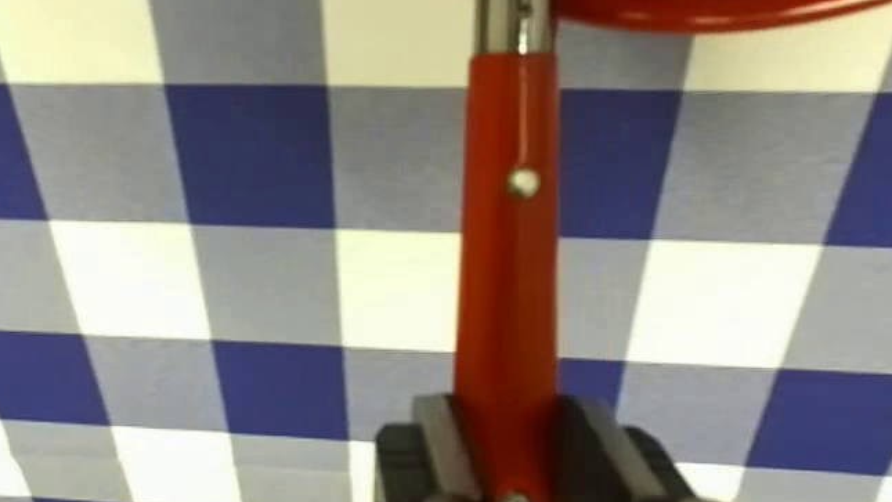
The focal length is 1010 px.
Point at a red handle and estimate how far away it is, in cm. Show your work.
Pixel: (506, 339)
Edges: (458, 319), (555, 320)
Size in the image = sqrt((555 - 458)^2 + (320 - 319)^2) = 97 px
Real size: about 1.5 cm
Distance from the camera = focal length * real size / size in the image = 1010 * 1.5 / 97 = 15.6 cm
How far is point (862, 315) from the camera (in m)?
0.267
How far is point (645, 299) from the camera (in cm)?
27.3
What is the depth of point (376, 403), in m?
0.318
